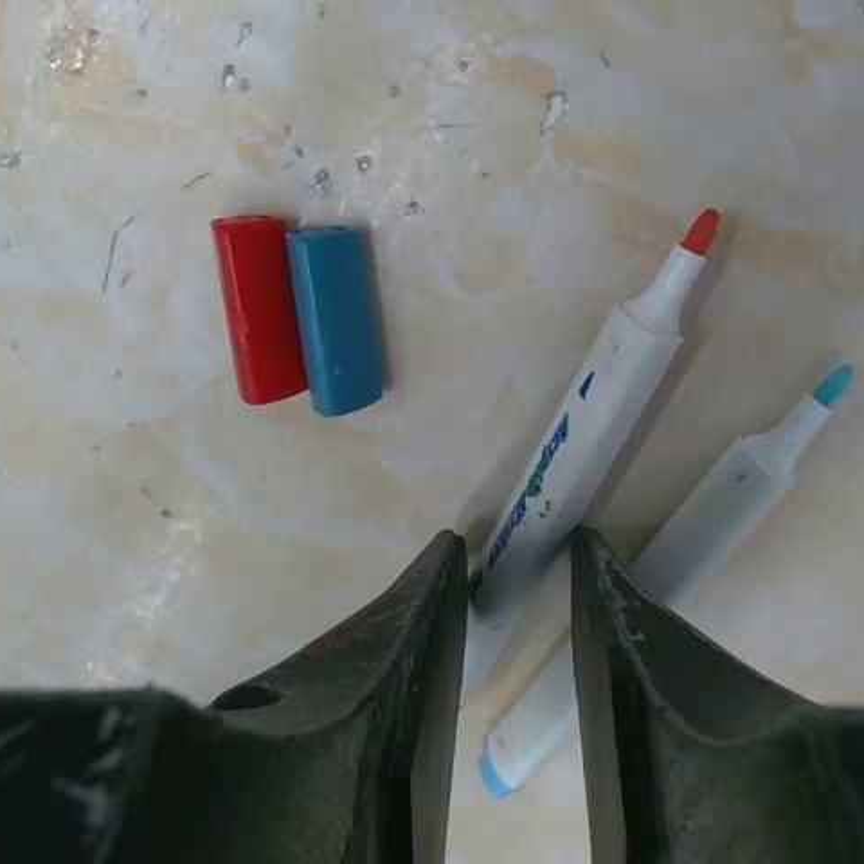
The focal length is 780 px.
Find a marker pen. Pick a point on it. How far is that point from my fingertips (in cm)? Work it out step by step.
Where the fingertips would meet: pixel (519, 545), depth ≈ 14.9 cm
Marker pen: pixel (638, 342), depth ≈ 12.3 cm
Forward = object depth - fingertip depth = 12.3 - 14.9 = -2.6 cm
Right of the fingertips ≈ 1.9 cm
Down from the fingertips ≈ -3.5 cm
Total distance = √(forward² + right² + down²) = √((-2.6)² + 1.9² + (-3.5)²) = 4.8 cm
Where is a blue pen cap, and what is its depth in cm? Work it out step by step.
Pixel: (335, 310)
Opposite edges: (324, 228), (353, 411)
Size in pixels = √((353 - 324)² + (411 - 228)²) = 185 px
Real size ≈ 3.1 cm
Distance from the camera = focal length · real size / size in pixels = 780 · 3.1 / 185 = 13.1 cm
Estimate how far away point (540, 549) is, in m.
0.141
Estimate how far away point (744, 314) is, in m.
0.130
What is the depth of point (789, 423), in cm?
13.3
